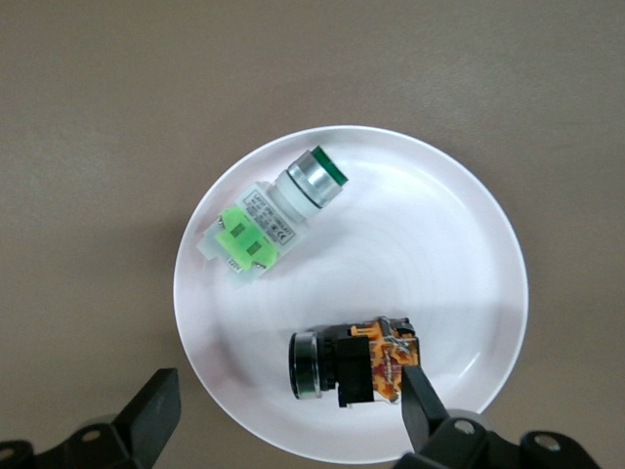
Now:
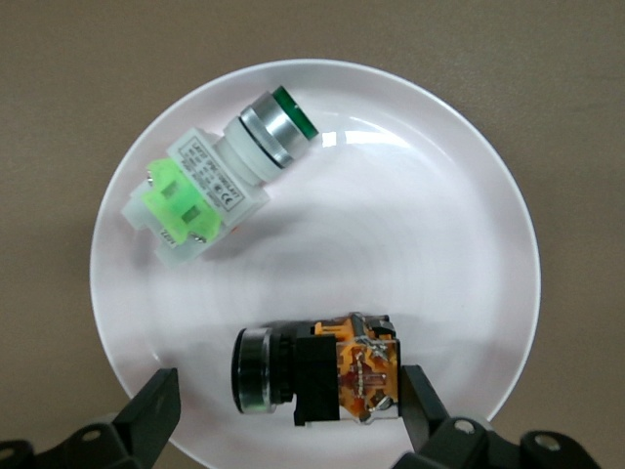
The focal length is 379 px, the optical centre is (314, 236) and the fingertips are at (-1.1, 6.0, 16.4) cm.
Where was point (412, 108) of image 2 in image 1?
[421, 157]
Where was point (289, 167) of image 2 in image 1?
[326, 206]
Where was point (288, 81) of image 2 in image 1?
[323, 139]
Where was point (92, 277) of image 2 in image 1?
[174, 295]
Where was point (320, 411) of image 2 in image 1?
[358, 395]
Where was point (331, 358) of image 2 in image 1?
[366, 354]
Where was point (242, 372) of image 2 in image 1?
[297, 367]
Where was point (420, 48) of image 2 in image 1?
[425, 106]
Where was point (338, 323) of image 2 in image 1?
[369, 326]
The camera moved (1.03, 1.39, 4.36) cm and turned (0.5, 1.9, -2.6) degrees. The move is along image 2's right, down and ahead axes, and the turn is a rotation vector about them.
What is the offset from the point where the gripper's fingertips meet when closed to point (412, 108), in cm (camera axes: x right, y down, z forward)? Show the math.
Same point in image 1: (421, 157)
Lens distortion: small
Without the rotation = (421, 157) rotated by (-0.5, -1.9, 2.6) degrees = (411, 166)
Disparity in y = 166 − 108 = 58 px
Pixels from centre = 166 − 236 = -70 px
Depth = (focal length × move down − pixels from centre × move ahead) / disparity = (379 × 1.39 − (-70) × 4.36) / 58 = (526.81 − (-305.2)) / 58 = 832.01 / 58 = 14.3 cm
Right of the camera = (x − centre x) × depth / focal length = (412 − 314) × 14.3 / 379 = 3.7 cm
Down from the camera = (y − centre y) × depth / focal length = (108 − 236) × 14.3 / 379 = -4.8 cm
Offset = (right, down, depth) − fingertips = (3.7, -4.8, 14.3) − (-1.1, 6.0, 16.4) = (4.8, -10.8, -2.1) cm
Between the fingers? no
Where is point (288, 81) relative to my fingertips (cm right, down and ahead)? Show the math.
Same point in image 1: (323, 139)
Lens distortion: small
Without the rotation = (323, 139) rotated by (-0.5, -1.9, 2.6) degrees = (315, 143)
Disparity in y = 143 − 81 = 62 px
Pixels from centre = 143 − 236 = -93 px
Depth = (focal length × move down − pixels from centre × move ahead) / disparity = (379 × 1.39 − (-93) × 4.36) / 62 = (526.81 − (-405.48)) / 62 = 932.29 / 62 = 15.0 cm
Right of the camera = (x − centre x) × depth / focal length = (288 − 314) × 15.0 / 379 = -1.0 cm
Down from the camera = (y − centre y) × depth / focal length = (81 − 236) × 15.0 / 379 = -6.1 cm
Offset = (right, down, depth) − fingertips = (-1.0, -6.1, 15.0) − (-1.1, 6.0, 16.4) = (0.1, -12.1, -1.4) cm
Between the fingers? no
